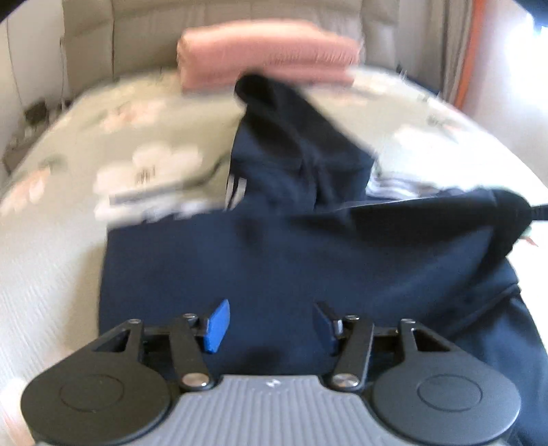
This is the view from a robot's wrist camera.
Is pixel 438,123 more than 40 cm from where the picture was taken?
Yes
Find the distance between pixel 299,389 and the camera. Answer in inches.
2.2
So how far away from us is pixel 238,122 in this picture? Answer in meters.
0.502
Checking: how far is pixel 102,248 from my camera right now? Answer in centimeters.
26.3
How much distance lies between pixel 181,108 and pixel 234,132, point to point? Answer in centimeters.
23.0
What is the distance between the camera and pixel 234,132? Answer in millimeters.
467
